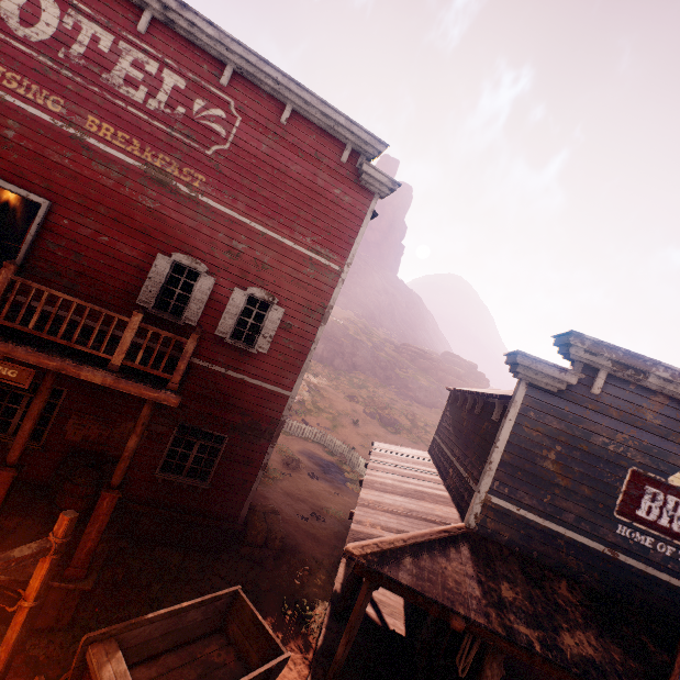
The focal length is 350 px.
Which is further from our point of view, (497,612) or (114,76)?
(114,76)

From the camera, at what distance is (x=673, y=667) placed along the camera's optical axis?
5015 mm

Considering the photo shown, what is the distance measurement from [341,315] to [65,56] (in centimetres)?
5250

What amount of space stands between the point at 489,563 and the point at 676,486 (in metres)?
4.13

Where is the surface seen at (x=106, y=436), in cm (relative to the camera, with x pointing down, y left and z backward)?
(243, 588, -892)

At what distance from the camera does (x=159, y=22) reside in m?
8.52

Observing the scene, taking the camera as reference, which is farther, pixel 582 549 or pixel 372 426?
pixel 372 426

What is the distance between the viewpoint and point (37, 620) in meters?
6.34

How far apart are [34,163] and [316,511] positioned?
14.9m

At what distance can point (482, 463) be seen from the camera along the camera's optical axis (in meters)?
7.98

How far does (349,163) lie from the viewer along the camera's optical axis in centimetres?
1036

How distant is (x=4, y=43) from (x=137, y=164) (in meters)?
3.27

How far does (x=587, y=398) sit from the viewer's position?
740 cm

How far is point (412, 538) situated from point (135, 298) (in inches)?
328

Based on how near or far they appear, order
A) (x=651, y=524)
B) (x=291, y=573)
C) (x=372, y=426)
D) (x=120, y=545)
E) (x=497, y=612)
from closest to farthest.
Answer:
(x=497, y=612) → (x=651, y=524) → (x=120, y=545) → (x=291, y=573) → (x=372, y=426)

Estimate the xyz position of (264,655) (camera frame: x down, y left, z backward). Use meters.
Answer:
(5.48, 1.31, -6.15)

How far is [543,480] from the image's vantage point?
289 inches

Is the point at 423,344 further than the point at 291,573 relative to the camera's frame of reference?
Yes

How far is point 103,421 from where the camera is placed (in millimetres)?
8890

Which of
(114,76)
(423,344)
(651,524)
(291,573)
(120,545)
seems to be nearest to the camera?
(651,524)

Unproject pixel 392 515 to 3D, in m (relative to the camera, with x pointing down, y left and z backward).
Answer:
(3.71, -1.12, -7.43)

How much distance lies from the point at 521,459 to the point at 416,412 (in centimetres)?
3514

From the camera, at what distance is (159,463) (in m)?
9.37
